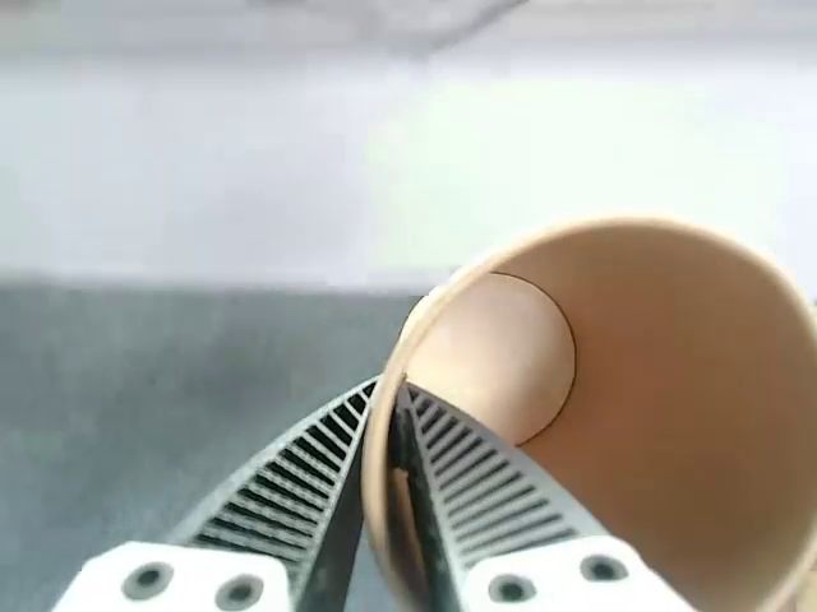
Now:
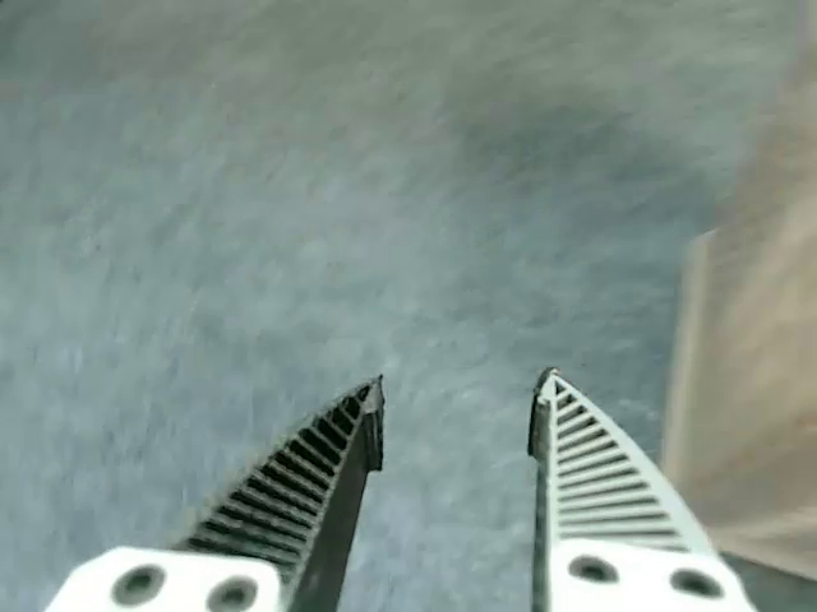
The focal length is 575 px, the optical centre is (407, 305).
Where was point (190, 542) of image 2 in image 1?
on the gripper
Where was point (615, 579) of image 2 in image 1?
on the gripper
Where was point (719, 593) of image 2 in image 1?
on the gripper
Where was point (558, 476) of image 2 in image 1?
on the gripper
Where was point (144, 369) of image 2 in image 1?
out of view
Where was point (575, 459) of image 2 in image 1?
on the gripper
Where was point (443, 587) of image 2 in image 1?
out of view
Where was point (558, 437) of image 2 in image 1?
on the gripper
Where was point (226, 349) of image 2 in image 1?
out of view
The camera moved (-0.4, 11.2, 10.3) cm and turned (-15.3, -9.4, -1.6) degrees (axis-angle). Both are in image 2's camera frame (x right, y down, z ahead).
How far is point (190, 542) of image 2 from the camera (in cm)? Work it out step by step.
Same point in image 1: it moves with the camera, so can't triangulate
Depth: about 8.3 cm
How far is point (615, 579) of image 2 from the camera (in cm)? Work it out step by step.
Same point in image 1: it moves with the camera, so can't triangulate
Depth: about 7.3 cm
